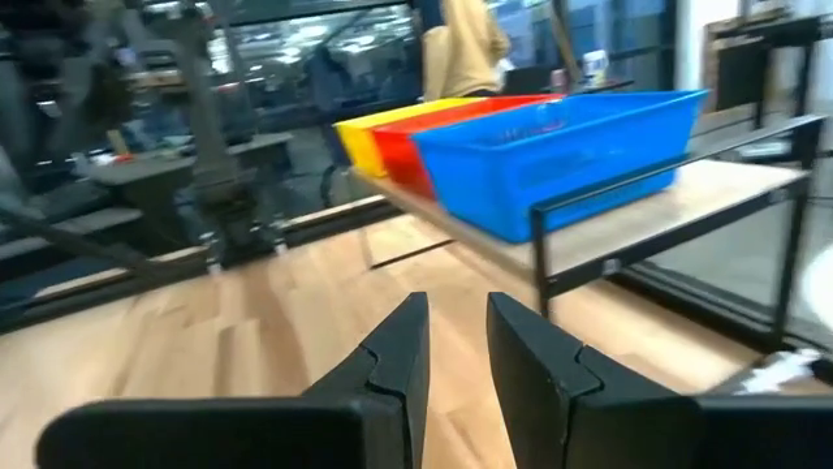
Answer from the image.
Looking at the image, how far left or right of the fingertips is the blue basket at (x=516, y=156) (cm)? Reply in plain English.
I'd say 3.2cm to the right.
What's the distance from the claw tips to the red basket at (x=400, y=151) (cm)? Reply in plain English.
About 26.0cm straight-line.
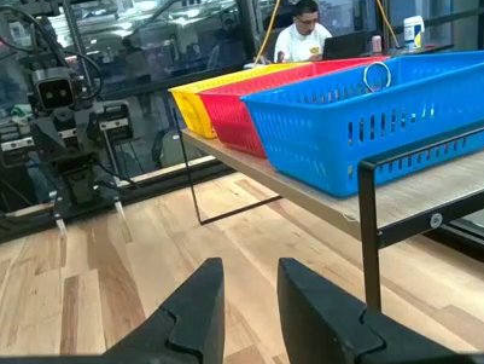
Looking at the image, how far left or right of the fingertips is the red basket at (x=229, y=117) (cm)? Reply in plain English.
I'd say 0.4cm to the left.
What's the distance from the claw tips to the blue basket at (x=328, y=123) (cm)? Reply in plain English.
About 11.5cm straight-line.
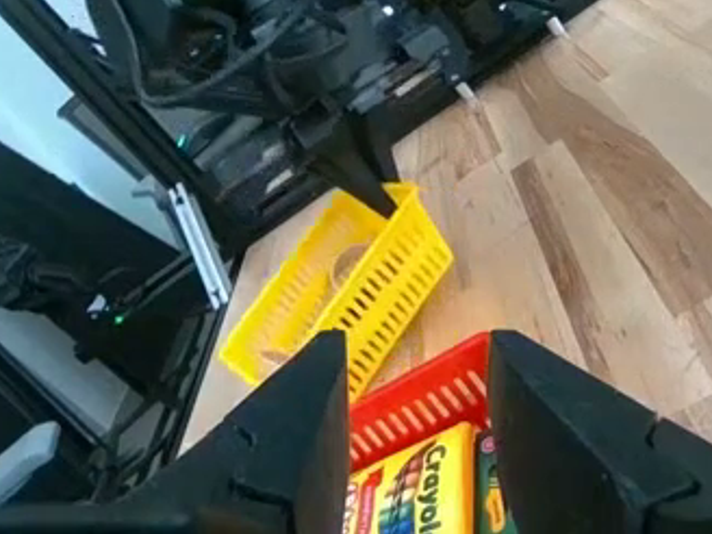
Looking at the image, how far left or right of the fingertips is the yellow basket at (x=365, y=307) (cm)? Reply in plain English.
I'd say 1.1cm to the left.
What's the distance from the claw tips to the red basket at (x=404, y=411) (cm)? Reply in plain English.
About 21.3cm straight-line.
